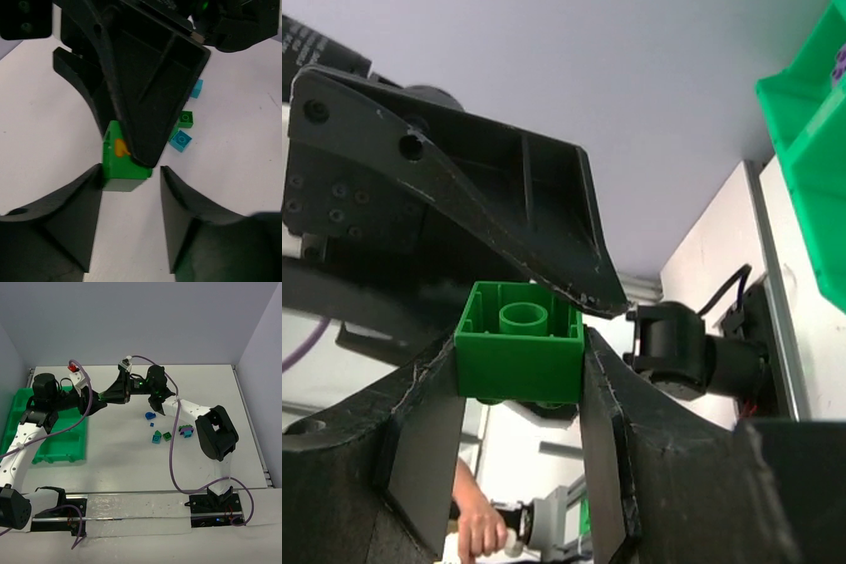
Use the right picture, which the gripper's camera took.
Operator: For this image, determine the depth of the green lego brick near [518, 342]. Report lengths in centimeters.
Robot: 11.9
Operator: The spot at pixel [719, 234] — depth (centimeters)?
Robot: 70.5
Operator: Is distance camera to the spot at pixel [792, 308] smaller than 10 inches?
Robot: no
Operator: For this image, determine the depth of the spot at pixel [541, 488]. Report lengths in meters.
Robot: 2.155
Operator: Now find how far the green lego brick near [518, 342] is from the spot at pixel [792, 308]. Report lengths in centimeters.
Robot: 47.1
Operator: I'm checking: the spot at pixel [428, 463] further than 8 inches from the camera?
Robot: no
